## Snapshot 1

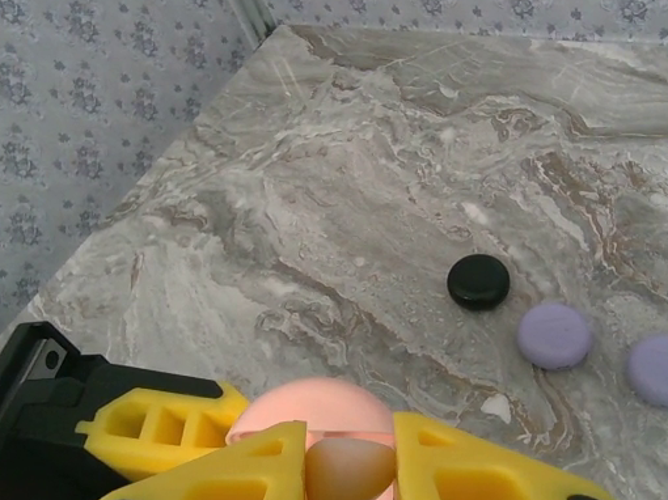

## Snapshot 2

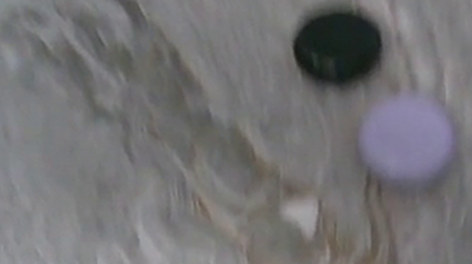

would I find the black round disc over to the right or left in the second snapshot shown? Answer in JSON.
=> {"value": "right"}
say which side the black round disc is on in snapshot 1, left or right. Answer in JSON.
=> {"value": "right"}
